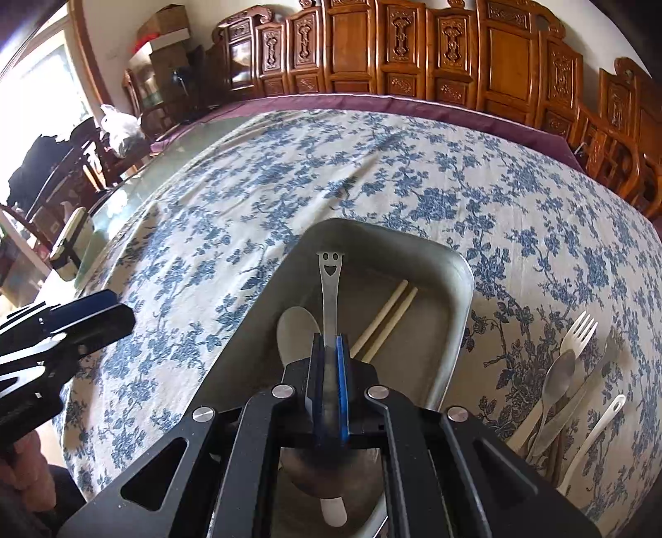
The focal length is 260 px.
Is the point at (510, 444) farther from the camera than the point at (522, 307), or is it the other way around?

point at (522, 307)

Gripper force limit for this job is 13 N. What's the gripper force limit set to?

13 N

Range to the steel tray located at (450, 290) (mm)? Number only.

174

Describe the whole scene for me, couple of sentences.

A black gripper reaches over a grey metal tray holding utensils and a pair of light sticks, with more cutlery lying to the right on a blue and white floral tablecloth. Carved wooden furniture stands behind the table, with cardboard boxes at the upper left. Another black gripper and part of a person's hand show at the left edge.

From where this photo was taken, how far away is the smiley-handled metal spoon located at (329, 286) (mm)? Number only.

150

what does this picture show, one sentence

A black gripper is over a metal tray of utensils on a table covered with a blue and white floral cloth, with carved wooden furniture behind.

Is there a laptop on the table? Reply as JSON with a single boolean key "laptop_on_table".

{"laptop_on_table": false}

